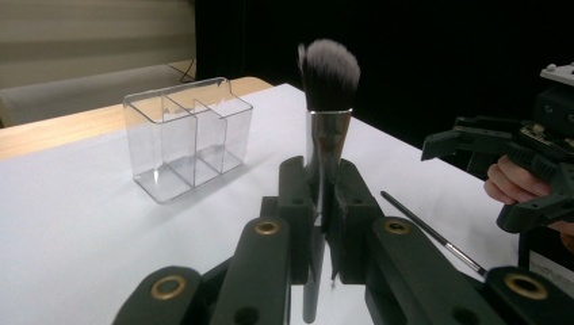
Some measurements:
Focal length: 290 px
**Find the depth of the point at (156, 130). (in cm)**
About 26.1 centimetres.

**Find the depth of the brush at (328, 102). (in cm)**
About 7.4 centimetres.

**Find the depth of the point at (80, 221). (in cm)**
About 27.5 centimetres.

